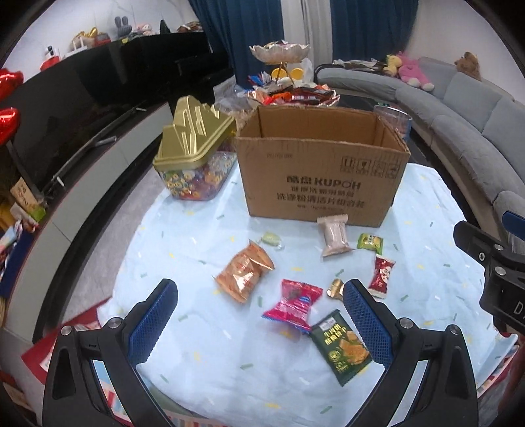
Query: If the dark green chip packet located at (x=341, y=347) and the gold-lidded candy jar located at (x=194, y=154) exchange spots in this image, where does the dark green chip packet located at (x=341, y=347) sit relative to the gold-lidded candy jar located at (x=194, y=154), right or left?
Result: Left
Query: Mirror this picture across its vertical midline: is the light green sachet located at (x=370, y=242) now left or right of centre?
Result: Left
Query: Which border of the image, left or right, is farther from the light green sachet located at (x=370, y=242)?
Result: Left
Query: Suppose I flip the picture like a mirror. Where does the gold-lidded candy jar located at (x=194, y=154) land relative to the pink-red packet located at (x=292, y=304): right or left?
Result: Right
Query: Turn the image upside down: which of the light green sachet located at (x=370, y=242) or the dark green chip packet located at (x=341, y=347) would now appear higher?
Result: The dark green chip packet
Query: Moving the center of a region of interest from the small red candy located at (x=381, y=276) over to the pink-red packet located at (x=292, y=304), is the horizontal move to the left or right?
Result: Left
